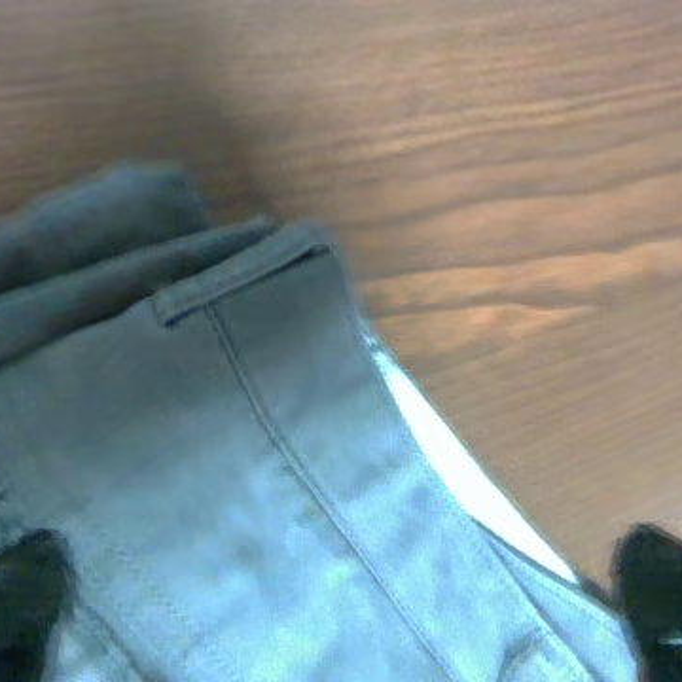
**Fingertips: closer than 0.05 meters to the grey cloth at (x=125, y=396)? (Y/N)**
N

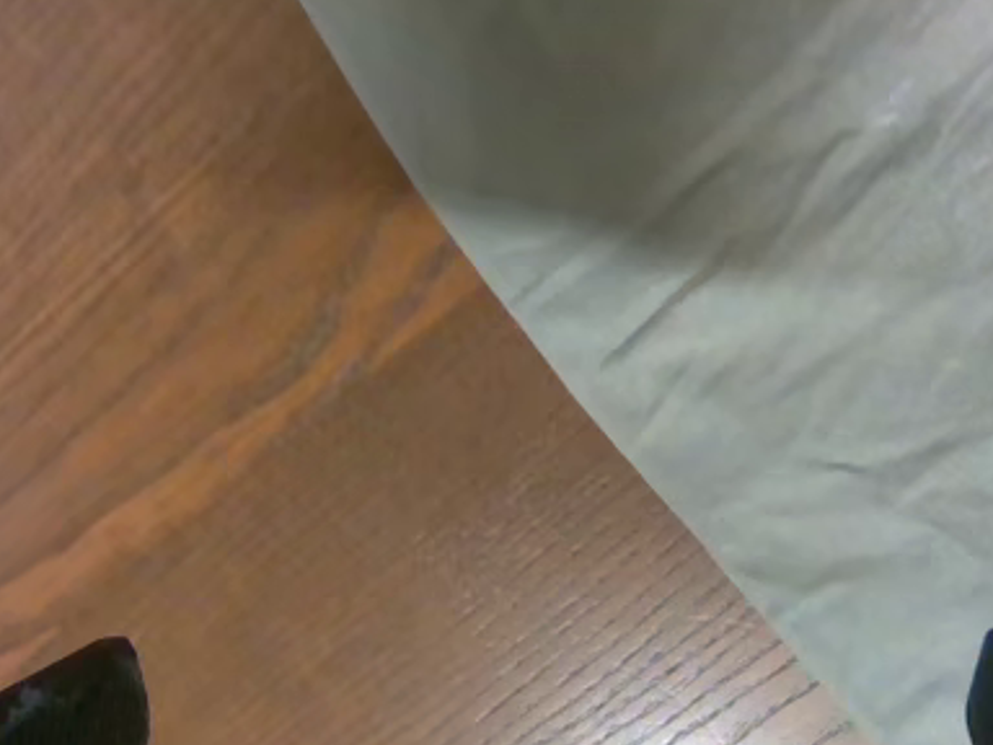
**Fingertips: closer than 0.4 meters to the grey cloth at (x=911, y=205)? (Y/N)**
Y

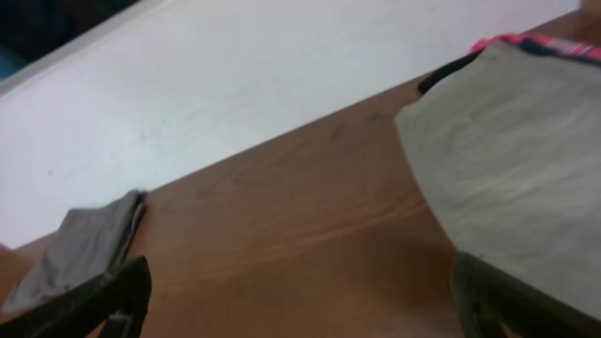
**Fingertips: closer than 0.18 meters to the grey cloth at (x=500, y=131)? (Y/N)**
N

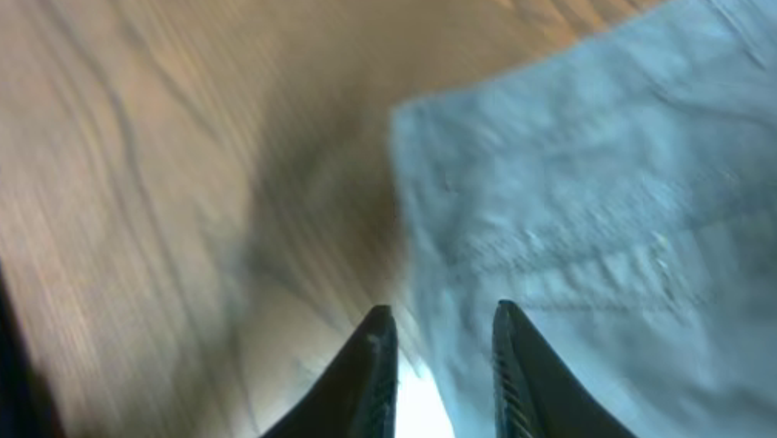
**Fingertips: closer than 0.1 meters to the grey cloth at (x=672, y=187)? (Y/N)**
N

